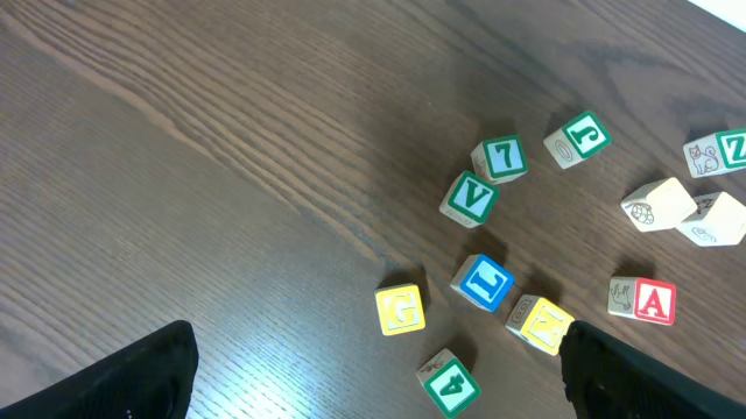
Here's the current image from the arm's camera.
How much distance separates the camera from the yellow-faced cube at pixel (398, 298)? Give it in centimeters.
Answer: 26.3 centimeters
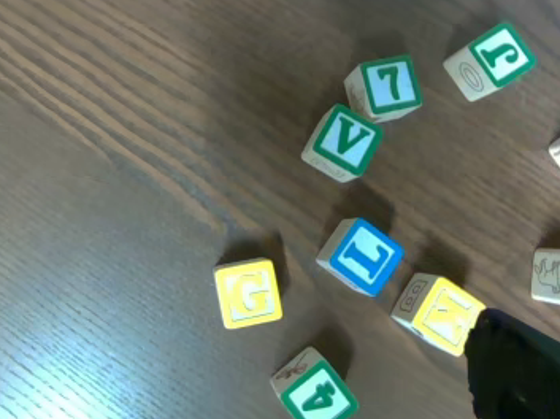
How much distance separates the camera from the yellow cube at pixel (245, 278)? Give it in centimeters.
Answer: 26.3 centimeters
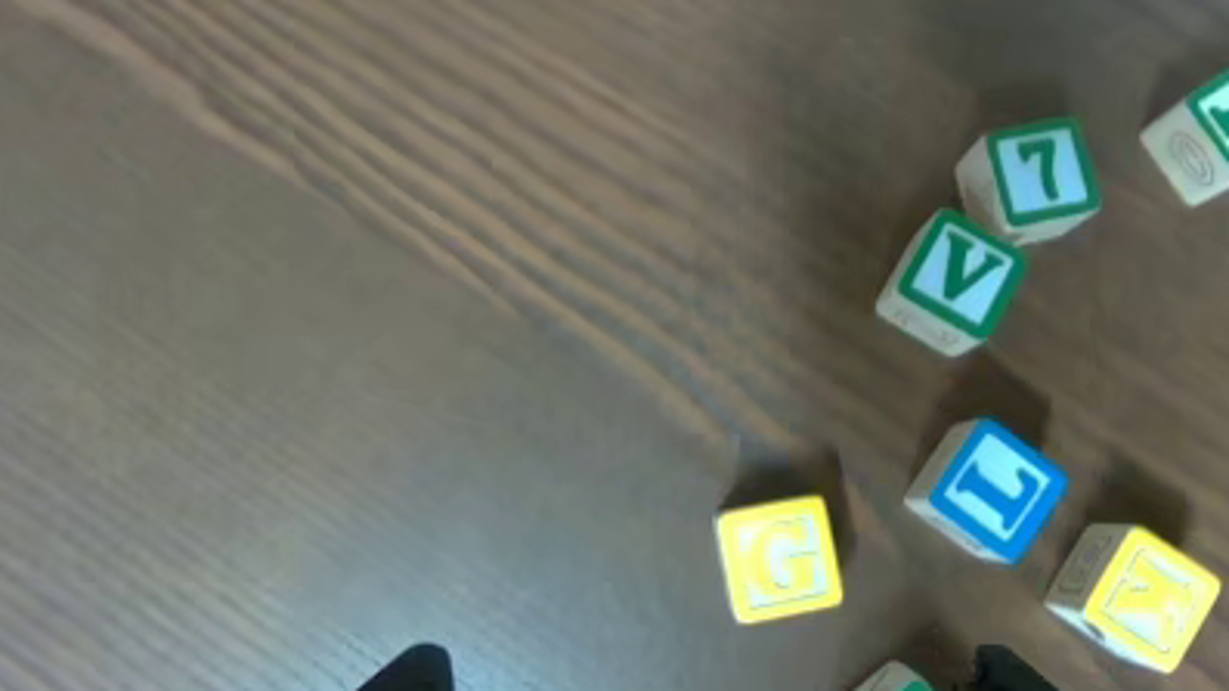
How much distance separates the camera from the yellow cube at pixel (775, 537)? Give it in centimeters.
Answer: 27.6 centimeters
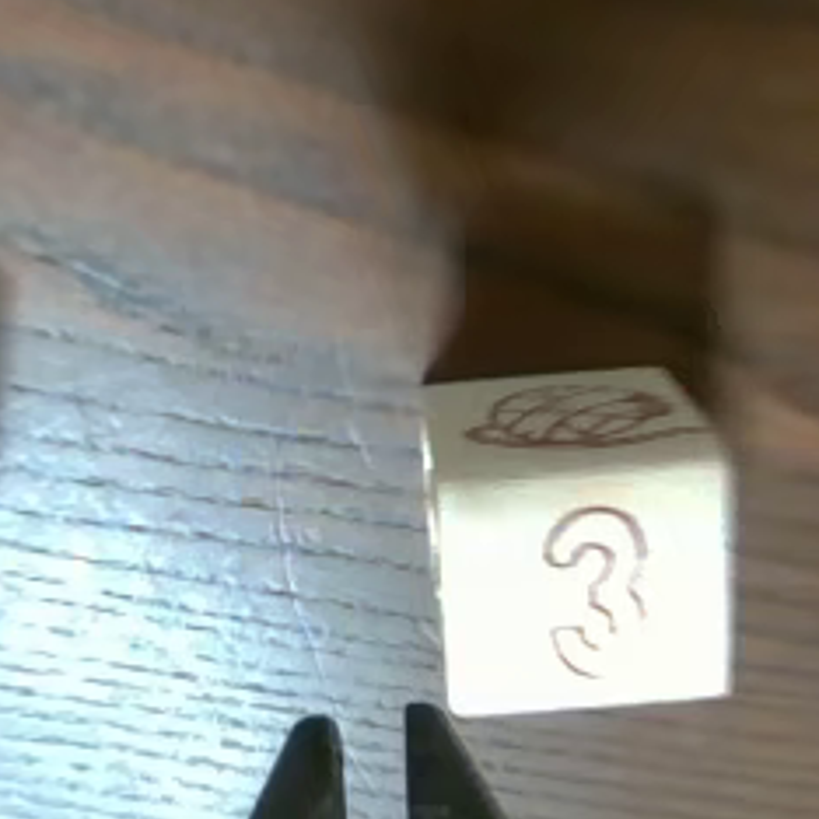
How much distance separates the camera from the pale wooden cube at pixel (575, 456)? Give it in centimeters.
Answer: 11.9 centimeters
